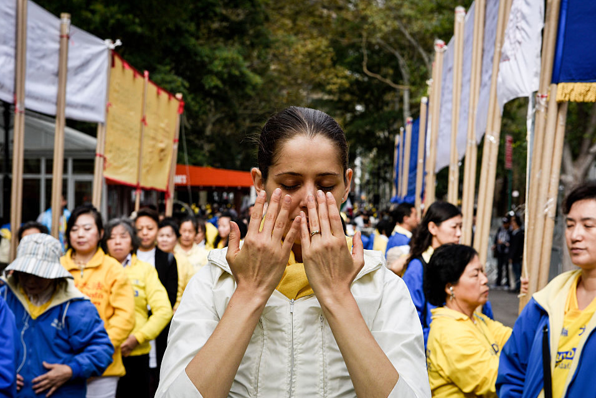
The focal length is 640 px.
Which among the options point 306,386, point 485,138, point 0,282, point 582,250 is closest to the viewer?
point 306,386

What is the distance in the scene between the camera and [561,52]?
423cm

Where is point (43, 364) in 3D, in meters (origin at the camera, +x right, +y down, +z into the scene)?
(-1.53, 1.00, 3.83)

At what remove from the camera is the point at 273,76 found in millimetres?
27065

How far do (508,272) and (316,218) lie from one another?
53.6 ft

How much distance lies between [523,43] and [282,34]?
2116 cm

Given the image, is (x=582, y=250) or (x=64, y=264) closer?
(x=582, y=250)

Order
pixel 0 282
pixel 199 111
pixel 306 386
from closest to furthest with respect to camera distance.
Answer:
pixel 306 386, pixel 0 282, pixel 199 111

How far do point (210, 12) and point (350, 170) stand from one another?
19.6m

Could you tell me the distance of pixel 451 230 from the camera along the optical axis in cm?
508

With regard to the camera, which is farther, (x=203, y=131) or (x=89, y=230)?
(x=203, y=131)

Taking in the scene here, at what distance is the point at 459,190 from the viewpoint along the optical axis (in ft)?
123

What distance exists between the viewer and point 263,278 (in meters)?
1.80

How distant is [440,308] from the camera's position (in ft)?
12.2

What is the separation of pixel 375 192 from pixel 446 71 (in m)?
36.2

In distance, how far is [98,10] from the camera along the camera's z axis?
14237mm

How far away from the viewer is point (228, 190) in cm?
2566

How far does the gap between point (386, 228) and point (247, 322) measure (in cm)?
839

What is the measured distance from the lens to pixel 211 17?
20.8m

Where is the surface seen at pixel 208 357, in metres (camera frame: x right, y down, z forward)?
(-0.24, 0.43, 1.71)

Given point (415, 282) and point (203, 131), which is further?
point (203, 131)

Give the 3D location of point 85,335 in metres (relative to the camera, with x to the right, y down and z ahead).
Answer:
(-1.32, 0.85, 3.94)

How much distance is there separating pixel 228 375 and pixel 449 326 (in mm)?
2104
